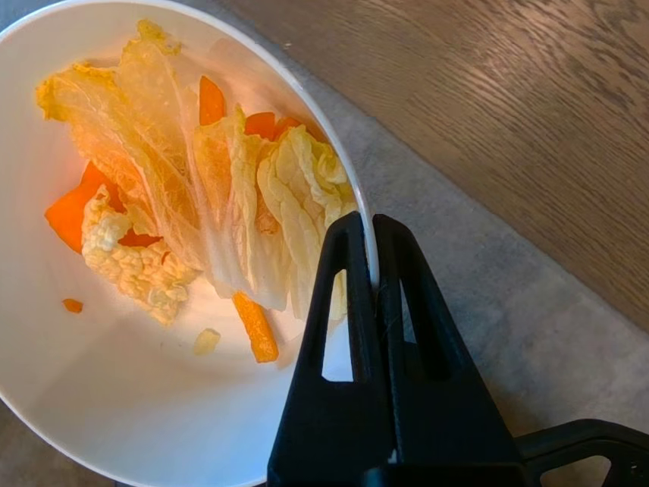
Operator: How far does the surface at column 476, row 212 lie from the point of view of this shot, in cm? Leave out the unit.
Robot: 70.9
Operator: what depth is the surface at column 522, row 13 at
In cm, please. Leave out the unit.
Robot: 63.7
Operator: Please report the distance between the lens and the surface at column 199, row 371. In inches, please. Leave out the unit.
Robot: 6.2
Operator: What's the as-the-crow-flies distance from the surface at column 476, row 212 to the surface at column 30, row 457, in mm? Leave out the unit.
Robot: 1017
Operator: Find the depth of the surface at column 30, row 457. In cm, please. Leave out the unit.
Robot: 101.4
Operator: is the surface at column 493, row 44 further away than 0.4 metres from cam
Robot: yes
